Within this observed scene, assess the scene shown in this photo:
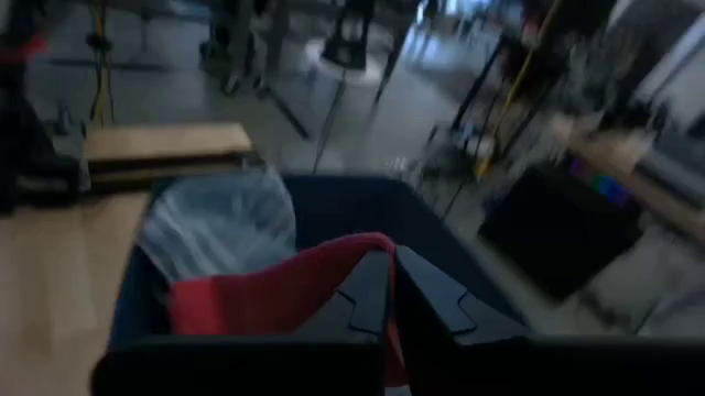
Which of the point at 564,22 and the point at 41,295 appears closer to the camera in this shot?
the point at 41,295

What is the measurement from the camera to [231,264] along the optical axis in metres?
0.295

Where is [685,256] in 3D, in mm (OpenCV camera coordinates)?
(2412, 410, 2572)

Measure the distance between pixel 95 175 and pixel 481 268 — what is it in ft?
2.002

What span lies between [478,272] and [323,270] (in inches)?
10.69

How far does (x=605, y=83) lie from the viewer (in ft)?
8.326

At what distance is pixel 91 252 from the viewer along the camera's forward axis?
19.66 inches

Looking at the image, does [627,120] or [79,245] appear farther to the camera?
[627,120]

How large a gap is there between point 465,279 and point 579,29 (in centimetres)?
252.9

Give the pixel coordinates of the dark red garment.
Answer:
(262,299)

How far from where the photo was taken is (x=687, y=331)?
2.169 meters

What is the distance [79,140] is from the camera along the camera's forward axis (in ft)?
2.094

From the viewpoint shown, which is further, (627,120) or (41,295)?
(627,120)

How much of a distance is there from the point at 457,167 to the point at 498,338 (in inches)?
113.93

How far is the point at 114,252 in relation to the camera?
1.675 feet

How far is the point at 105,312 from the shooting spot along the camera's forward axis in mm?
447

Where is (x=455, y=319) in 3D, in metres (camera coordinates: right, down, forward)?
(0.018, 0.021, 0.063)

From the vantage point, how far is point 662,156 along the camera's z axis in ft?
6.634
